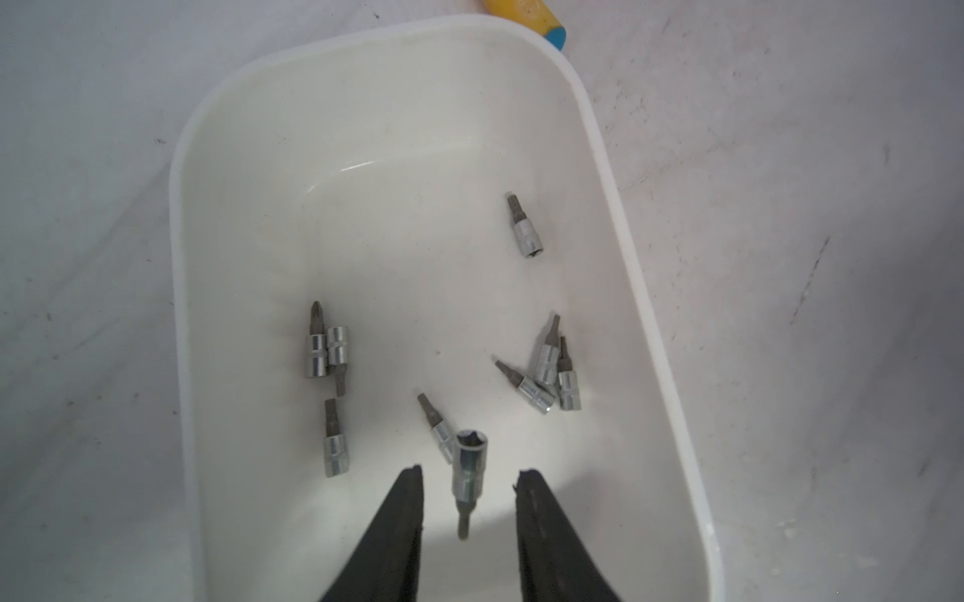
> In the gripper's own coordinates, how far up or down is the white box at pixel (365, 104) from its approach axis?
up by 3.6 inches
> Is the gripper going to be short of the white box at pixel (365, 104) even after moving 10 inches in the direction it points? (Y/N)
N
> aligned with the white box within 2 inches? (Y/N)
N
